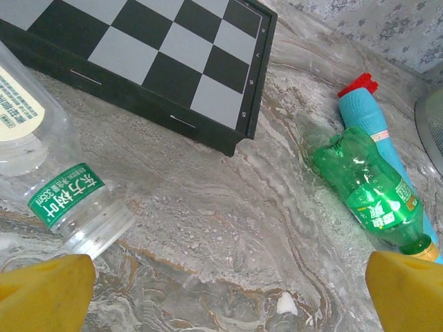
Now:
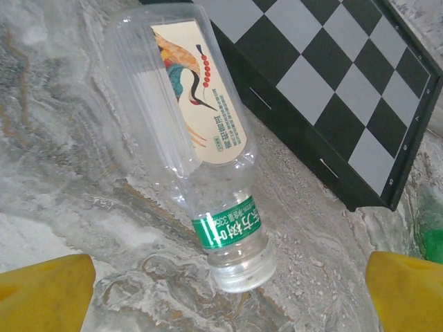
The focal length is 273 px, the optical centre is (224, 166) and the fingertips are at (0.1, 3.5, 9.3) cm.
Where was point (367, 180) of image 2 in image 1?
[217, 119]
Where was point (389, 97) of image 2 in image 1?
[222, 43]
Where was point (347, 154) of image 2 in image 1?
[188, 102]
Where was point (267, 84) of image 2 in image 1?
[79, 60]
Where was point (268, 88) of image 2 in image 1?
[83, 64]
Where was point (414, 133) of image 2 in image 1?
[258, 67]
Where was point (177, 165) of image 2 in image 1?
out of view
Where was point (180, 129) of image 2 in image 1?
out of view
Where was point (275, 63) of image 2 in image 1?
[81, 40]
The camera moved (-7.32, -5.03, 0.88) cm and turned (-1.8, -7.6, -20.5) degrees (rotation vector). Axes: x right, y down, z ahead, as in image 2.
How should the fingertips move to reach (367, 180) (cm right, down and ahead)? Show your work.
Same point in image 1: (217, 119)
Lens distortion: small
With the camera's turn undone = (217, 119) rotated by (1.8, 7.6, 20.5) degrees = (271, 117)
Shift in x = 271 - 367 = -96 px
Pixels from centre = 271 - 224 = 47 px
Depth = (focal length × move right - pixels from centre × move ahead) / shift = (273 × (-7.32) - 47 × 0.88) / (-96) = (-1998.36 - 41.36) / (-96) = -2039.72 / (-96) = 21.2 cm
Right of the camera = (x - centre x) × depth / focal length = (367 - 224) × 21.2 / 273 = 11.1 cm
Down from the camera = (y - centre y) × depth / focal length = (180 - 166) × 21.2 / 273 = 1.1 cm
From the fingertips = (right, down, depth) - fingertips = (11.1, 1.1, 21.2) - (0.1, 3.5, 9.3) = (11.0, -2.4, 11.9) cm
Is that point where the fingertips would close? no
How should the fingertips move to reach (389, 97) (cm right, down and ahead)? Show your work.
Same point in image 1: (222, 43)
Lens distortion: small
With the camera's turn undone = (222, 43) rotated by (1.8, 7.6, 20.5) degrees = (304, 44)
Shift in x = 304 - 389 = -85 px
Pixels from centre = 304 - 224 = 80 px
Depth = (focal length × move right - pixels from centre × move ahead) / shift = (273 × (-7.32) - 80 × 0.88) / (-85) = (-1998.36 - 70.4) / (-85) = -2068.76 / (-85) = 24.3 cm
Right of the camera ≈ 14.8 cm
Down from the camera ≈ -6.2 cm
From the fingertips = (right, down, depth) - fingertips = (14.8, -6.2, 24.3) - (0.1, 3.5, 9.3) = (14.7, -9.7, 15.0) cm
Is that point where the fingertips would close? no
